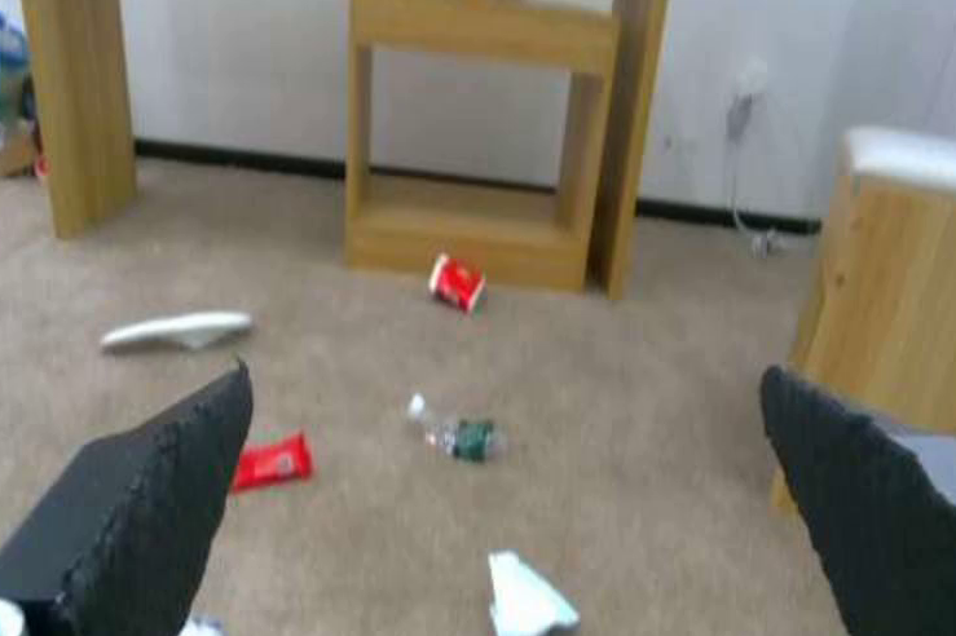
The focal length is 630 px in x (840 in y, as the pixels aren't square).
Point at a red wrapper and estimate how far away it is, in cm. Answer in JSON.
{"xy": [458, 285], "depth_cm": 140.2}
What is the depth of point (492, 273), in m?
1.528
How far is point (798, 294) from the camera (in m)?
1.729
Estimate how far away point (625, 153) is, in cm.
145.2
